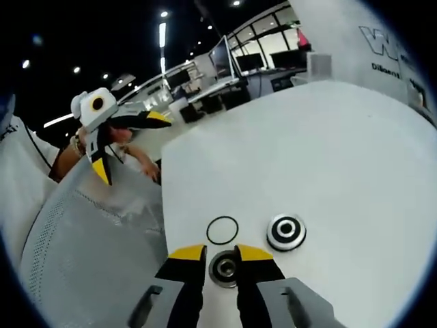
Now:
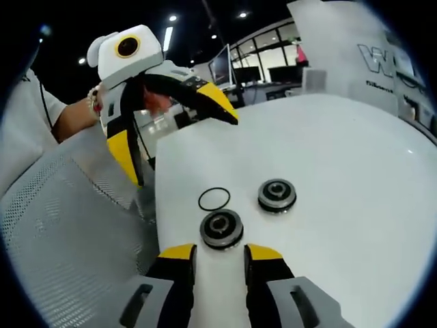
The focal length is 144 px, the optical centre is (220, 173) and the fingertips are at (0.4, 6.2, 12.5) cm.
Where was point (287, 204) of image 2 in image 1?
[295, 245]
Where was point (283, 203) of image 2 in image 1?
[291, 245]
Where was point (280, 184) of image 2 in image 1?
[289, 221]
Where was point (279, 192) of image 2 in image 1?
[288, 232]
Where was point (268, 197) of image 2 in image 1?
[276, 237]
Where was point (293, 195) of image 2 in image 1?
[302, 232]
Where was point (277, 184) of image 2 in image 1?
[286, 222]
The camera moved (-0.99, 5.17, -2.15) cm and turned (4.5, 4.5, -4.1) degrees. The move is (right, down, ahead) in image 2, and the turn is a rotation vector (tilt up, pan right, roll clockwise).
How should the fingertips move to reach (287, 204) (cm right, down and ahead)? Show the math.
Same point in image 1: (295, 245)
Lens distortion: too large to triangulate
Depth ≈ 13.4 cm
Right of the camera ≈ 6.8 cm
Down from the camera ≈ 3.2 cm
Offset = (right, down, depth) - fingertips = (6.8, 3.2, 13.4) - (0.4, 6.2, 12.5) = (6.4, -3.0, 0.9) cm
Is that point where the fingertips would close? no
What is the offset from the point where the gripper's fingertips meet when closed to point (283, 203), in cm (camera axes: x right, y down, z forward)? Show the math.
Same point in image 1: (291, 245)
Lens distortion: too large to triangulate
Depth ≈ 13.4 cm
Right of the camera ≈ 6.3 cm
Down from the camera ≈ 3.1 cm
Offset = (right, down, depth) - fingertips = (6.3, 3.1, 13.4) - (0.4, 6.2, 12.5) = (5.9, -3.1, 0.9) cm
Is that point where the fingertips would close? no
